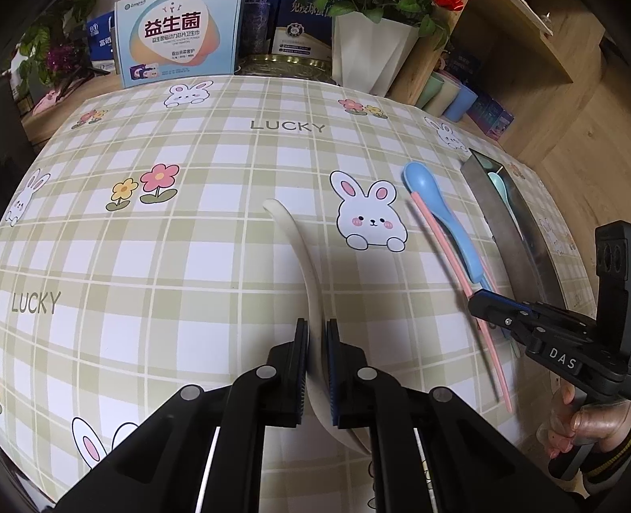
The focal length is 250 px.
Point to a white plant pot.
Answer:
(370, 51)

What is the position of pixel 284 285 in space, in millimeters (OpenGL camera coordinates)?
(-22, -21, -174)

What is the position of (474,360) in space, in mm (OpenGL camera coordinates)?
(143, -92, -175)

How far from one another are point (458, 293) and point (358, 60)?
0.422m

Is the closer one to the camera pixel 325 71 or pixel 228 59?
pixel 228 59

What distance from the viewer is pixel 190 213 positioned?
0.608ft

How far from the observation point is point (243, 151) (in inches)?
9.19

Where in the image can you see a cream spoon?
[301, 252]

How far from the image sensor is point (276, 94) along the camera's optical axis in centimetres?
31.2

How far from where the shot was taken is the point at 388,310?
7.15 inches

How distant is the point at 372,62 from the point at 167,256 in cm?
45.1

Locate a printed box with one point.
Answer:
(179, 39)

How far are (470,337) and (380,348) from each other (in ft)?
0.316

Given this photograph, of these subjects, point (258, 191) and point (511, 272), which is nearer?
point (258, 191)

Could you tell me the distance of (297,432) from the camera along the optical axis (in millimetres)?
127

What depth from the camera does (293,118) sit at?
0.283m

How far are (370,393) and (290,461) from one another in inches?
3.96

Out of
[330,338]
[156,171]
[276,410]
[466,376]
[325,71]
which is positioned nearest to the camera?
[276,410]

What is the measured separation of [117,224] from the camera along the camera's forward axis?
0.537ft

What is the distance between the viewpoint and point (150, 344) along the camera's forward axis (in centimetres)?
13.1
